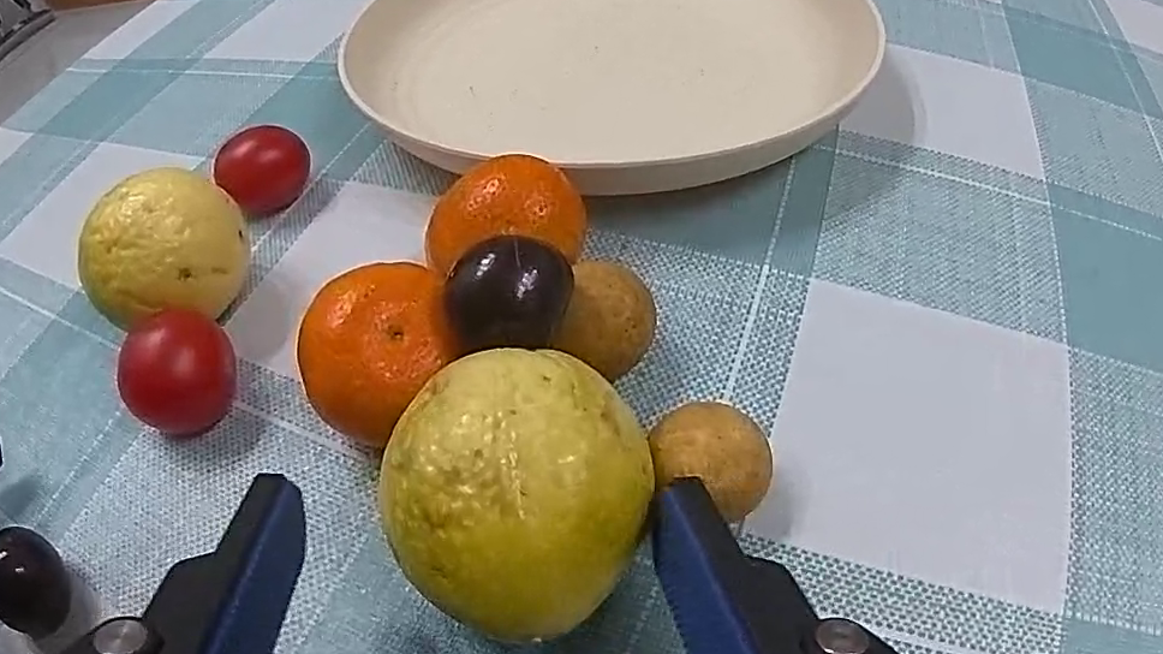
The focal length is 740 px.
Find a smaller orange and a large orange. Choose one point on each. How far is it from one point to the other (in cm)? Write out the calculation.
Smaller orange: at (511, 195), depth ≈ 16.2 cm
Large orange: at (370, 342), depth ≈ 14.9 cm
Difference across the image ≈ 4.3 cm
Depth difference = 16.2 - 14.9 = 1.3 cm
Distance = sqrt(difference across the image^2 + depth difference^2) = sqrt(4.3^2 + 1.3^2) = 4.5 cm
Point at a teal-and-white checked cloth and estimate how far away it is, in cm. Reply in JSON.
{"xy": [1065, 346], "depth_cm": 14.6}
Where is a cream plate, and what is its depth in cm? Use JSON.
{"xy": [657, 54], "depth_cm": 25.8}
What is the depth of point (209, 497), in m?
0.17
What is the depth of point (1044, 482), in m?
0.13
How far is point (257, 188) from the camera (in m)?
0.23
